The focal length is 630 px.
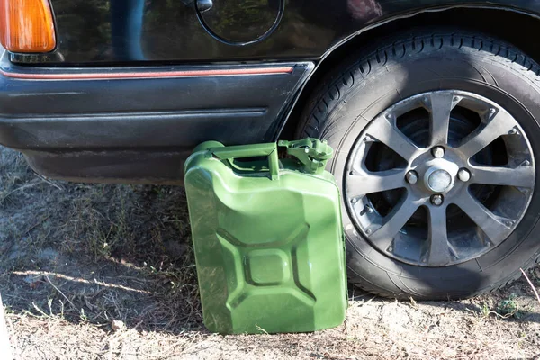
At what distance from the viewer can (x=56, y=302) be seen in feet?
9.31

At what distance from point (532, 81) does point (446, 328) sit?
106 centimetres

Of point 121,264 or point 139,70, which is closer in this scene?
point 139,70

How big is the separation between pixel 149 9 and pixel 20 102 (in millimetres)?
599

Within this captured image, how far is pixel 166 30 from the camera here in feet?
7.44

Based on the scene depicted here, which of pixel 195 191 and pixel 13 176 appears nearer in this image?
pixel 195 191

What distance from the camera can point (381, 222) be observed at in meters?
2.63

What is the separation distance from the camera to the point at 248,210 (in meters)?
2.35

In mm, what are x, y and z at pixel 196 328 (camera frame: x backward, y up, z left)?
(-2637, -621, 308)

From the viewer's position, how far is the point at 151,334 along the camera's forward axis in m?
2.61

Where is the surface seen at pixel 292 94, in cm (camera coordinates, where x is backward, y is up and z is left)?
(-237, 32, -9)

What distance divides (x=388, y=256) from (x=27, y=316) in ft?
5.22

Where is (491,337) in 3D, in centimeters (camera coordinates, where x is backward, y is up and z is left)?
(-257, -64, -91)

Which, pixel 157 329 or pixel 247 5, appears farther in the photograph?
pixel 157 329

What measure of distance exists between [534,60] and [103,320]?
213 centimetres

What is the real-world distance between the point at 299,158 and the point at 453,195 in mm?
683

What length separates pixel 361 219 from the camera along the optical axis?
262 cm

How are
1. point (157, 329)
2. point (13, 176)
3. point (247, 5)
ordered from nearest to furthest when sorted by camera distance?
point (247, 5) < point (157, 329) < point (13, 176)

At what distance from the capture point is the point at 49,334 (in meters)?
2.62

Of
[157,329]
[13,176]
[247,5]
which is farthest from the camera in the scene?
[13,176]

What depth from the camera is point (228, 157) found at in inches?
91.9

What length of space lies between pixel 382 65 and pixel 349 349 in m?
1.12

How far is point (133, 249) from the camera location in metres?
3.17
